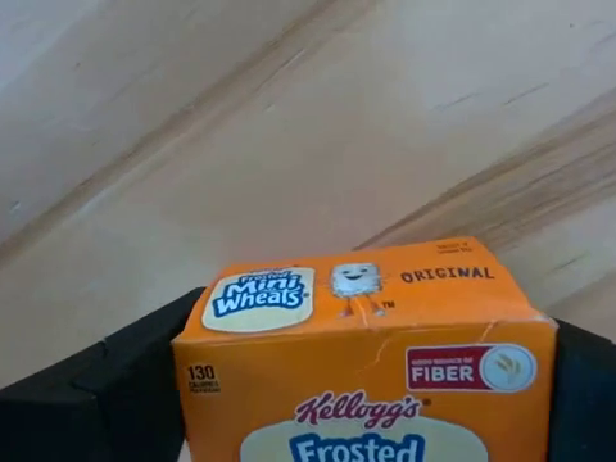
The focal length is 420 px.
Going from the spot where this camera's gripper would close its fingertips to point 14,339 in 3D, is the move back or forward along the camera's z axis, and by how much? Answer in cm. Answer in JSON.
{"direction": "forward", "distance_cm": 2.0}

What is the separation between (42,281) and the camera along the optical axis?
12.2 cm

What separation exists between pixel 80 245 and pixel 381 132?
0.293ft

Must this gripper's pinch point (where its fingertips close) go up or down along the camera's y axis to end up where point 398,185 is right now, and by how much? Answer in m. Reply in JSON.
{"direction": "up", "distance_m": 0.032}

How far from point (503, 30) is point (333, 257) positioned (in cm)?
6.5

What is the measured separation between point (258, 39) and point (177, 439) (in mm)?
91

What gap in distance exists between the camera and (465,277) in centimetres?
8.6

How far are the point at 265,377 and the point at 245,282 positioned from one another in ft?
0.075

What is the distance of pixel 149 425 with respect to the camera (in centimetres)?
7.2

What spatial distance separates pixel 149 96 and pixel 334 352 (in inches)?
3.05

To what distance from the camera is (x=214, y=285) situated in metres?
0.095

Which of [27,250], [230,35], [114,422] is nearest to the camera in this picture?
[114,422]

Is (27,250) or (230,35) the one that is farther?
(27,250)

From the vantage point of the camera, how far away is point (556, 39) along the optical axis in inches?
3.72

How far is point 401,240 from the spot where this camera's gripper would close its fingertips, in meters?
0.023

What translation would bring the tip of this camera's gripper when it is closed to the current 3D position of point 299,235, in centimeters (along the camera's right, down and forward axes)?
(-1.2, -1.9, 0.3)

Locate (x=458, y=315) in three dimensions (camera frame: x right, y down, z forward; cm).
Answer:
(2.7, 1.5, 7.4)

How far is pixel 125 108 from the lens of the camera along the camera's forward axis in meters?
0.106

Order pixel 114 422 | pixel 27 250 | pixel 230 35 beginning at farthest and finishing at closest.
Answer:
pixel 27 250 → pixel 230 35 → pixel 114 422

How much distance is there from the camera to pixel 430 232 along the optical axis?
4.31 inches

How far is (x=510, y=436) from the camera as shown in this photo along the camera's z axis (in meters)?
0.076

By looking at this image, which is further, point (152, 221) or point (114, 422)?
point (152, 221)

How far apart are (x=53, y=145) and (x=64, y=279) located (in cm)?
3.9

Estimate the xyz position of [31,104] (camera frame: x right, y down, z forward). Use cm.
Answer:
(-7.2, -3.3, 10.7)

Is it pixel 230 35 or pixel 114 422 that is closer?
pixel 114 422

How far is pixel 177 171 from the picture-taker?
0.110m

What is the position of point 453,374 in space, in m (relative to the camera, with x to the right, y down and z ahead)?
(0.026, 0.026, 0.074)
